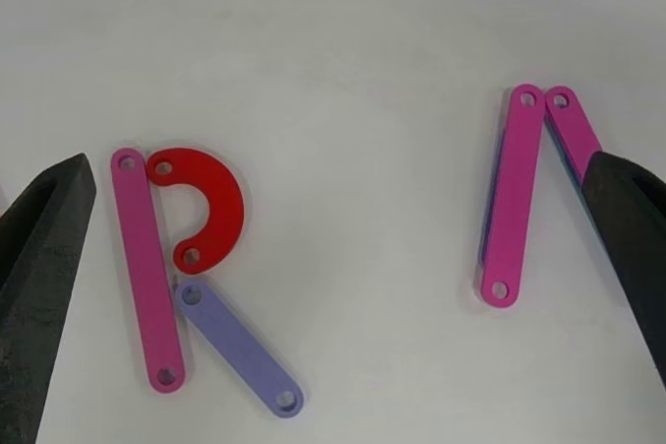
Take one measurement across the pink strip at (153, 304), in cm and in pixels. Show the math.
True size ≈ 13.1 cm
Edges: (125, 148), (169, 391)
Size in the image = √((169 - 125)² + (391 - 148)²) = 247 px
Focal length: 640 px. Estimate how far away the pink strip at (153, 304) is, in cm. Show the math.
Distance = focal length × true size / size in the image = 640 × 13.1 / 247 = 33.9 cm
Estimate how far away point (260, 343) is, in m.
0.330
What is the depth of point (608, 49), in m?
0.400
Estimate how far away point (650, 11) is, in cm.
41.2
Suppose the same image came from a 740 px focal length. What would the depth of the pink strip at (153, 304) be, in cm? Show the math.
Distance = focal length × true size / size in the image = 740 × 13.1 / 247 = 39.2 cm
